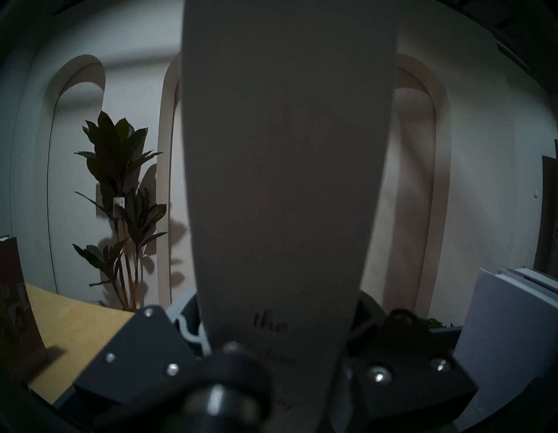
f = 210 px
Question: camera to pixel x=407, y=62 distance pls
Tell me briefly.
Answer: The distance from the camera to pixel x=407, y=62 is 1365 mm.

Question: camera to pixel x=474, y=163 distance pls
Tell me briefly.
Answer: The distance from the camera to pixel x=474, y=163 is 1378 mm.

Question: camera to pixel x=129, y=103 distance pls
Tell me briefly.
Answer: The distance from the camera to pixel x=129, y=103 is 1294 mm.

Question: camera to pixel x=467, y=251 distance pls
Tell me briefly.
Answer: The distance from the camera to pixel x=467, y=251 is 1447 mm.

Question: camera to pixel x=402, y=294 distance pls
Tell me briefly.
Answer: The distance from the camera to pixel x=402, y=294 is 1681 mm.

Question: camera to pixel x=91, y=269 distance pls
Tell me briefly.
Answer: The distance from the camera to pixel x=91, y=269 is 1593 mm.

